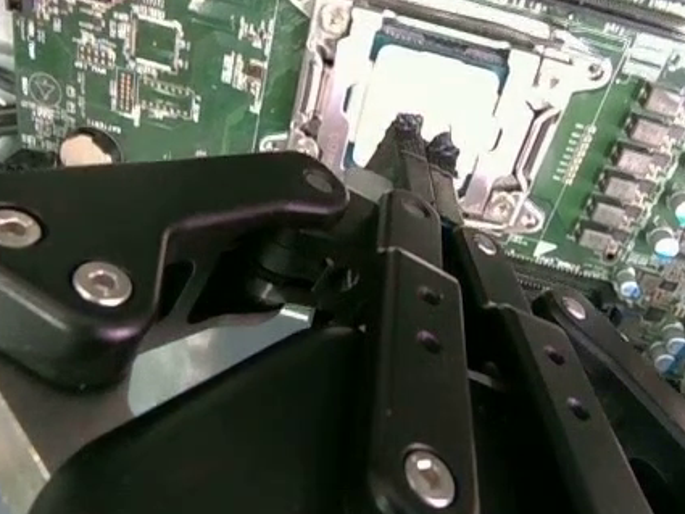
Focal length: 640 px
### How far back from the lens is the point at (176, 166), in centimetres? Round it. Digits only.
10

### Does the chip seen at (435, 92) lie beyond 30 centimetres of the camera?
Nope.

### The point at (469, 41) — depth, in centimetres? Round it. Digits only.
19

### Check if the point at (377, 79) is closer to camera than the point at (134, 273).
Nope.

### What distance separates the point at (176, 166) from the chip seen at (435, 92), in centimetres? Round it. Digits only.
12

